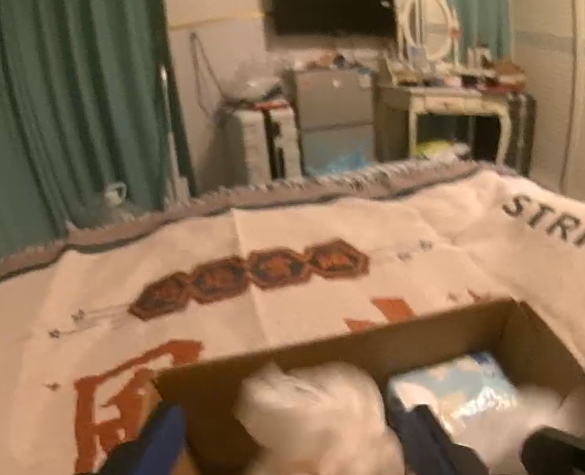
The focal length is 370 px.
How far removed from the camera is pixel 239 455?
0.660ft

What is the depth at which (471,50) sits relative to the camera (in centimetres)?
206.6

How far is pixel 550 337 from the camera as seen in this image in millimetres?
167

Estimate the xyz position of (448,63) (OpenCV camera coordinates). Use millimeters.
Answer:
(980, -1170, 2077)

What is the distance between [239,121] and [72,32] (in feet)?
3.667

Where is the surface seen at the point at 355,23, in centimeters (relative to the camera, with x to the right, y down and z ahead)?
(35.2, -126.1, 188.7)

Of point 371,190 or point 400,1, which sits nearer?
point 371,190

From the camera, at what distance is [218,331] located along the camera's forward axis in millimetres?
327

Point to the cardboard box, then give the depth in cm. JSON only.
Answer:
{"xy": [342, 351], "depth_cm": 18.4}

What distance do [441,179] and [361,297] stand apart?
0.331m

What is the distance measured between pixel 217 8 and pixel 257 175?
99.4 centimetres

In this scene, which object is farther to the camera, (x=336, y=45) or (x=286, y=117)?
(x=336, y=45)

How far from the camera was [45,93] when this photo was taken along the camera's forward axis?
1.627m

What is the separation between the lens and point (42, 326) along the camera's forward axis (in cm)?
34.4

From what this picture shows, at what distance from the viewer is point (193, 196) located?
2.109 m

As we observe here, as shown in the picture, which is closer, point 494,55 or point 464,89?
point 464,89

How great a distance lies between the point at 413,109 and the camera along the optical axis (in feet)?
5.939

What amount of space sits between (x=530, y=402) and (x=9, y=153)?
2.149 m
